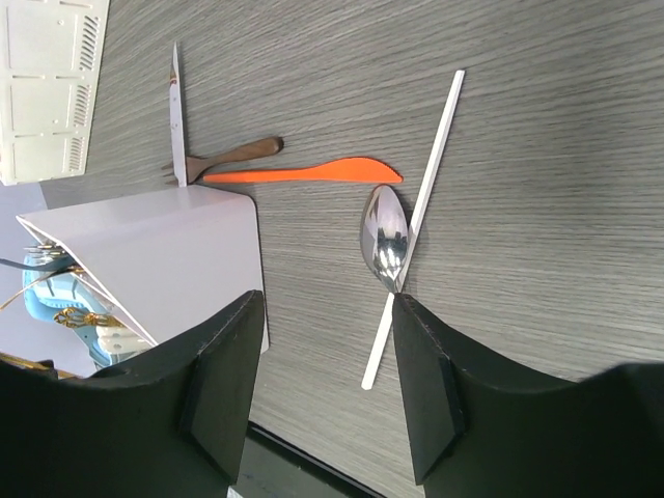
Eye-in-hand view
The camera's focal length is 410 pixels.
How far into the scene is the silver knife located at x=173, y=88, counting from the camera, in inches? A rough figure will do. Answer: 13 in
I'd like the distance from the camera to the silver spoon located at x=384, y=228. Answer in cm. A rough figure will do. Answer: 23 cm
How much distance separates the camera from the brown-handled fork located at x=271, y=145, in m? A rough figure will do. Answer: 0.28 m
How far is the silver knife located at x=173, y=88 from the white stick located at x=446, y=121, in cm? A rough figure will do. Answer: 25 cm
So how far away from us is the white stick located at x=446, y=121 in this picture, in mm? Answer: 195 mm
